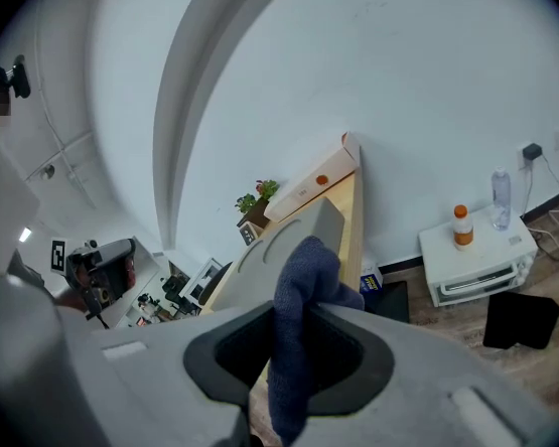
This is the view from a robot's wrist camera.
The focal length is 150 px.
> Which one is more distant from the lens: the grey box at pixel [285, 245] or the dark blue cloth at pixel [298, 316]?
The grey box.
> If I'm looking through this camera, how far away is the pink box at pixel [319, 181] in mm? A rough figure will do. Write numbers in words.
Three hundred forty-eight millimetres.
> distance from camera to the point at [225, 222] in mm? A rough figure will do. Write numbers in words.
One thousand one hundred fifty millimetres.
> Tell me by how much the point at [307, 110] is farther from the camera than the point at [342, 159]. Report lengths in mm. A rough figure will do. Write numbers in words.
One hundred fifty-eight millimetres.
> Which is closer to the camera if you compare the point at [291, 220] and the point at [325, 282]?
The point at [325, 282].
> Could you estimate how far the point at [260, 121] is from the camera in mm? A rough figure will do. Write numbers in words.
Five hundred forty-five millimetres.
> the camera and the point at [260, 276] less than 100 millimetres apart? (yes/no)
No.
